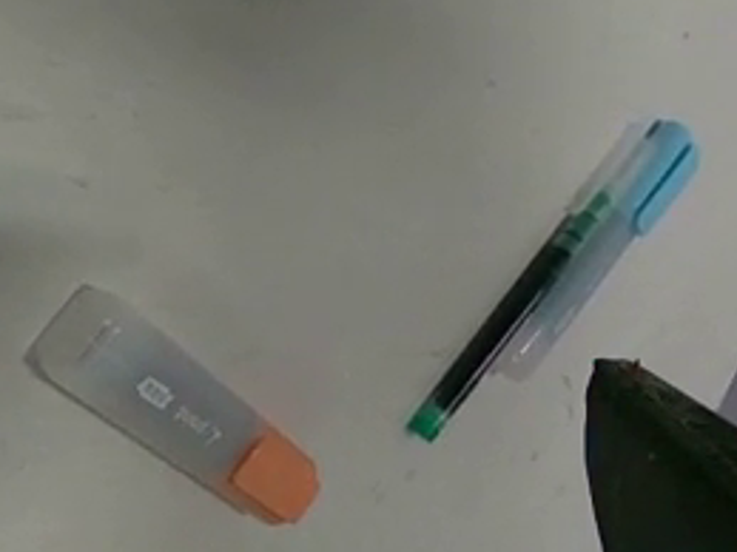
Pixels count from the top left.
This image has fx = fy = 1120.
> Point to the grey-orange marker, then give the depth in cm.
<175, 405>, 27 centimeters
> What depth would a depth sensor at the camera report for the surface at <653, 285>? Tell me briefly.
The scene depth at the surface at <653, 285> is 51 centimeters.
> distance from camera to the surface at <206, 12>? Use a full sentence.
From the lens, the surface at <206, 12> is about 24 centimeters away.
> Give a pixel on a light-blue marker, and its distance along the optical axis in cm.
<644, 166>, 42 centimeters
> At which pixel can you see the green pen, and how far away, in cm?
<507, 325>, 40 centimeters
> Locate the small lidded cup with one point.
No small lidded cup in view, so I can't say.
